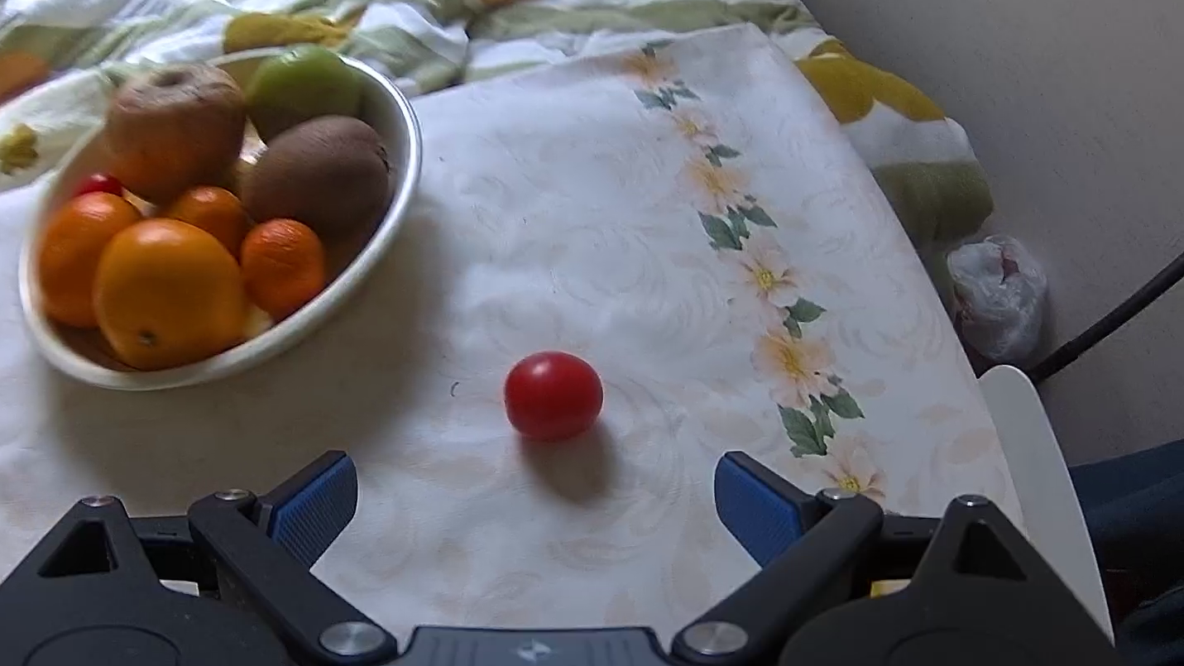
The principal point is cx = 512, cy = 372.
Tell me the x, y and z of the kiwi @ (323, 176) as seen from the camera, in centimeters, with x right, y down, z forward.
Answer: (-7.9, -5.2, 22.3)
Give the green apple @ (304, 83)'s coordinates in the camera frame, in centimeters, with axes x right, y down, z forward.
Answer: (-9.8, -10.1, 24.4)
